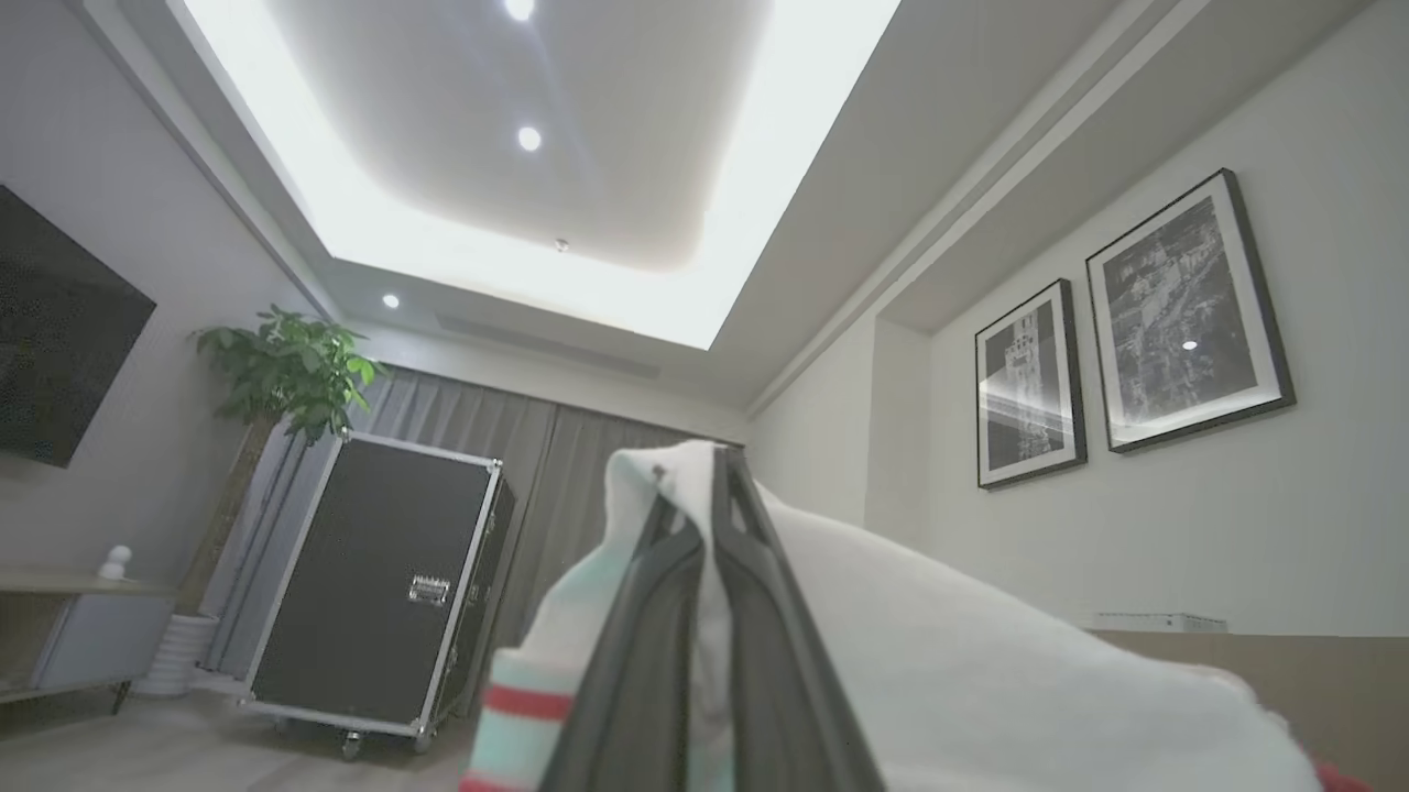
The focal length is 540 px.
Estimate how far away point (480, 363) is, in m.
3.78
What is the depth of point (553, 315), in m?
3.36
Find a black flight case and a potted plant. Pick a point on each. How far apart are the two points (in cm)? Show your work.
Black flight case: at (374, 583), depth ≈ 225.3 cm
Potted plant: at (286, 373), depth ≈ 263.1 cm
Gap in the image plane ≈ 115.3 cm
Depth gap = 263.1 - 225.3 = 37.8 cm
Straight-line distance = √(gap in the image plane² + depth gap²) = √(115.3² + 37.8²) = 121.3 cm
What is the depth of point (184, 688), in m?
2.33
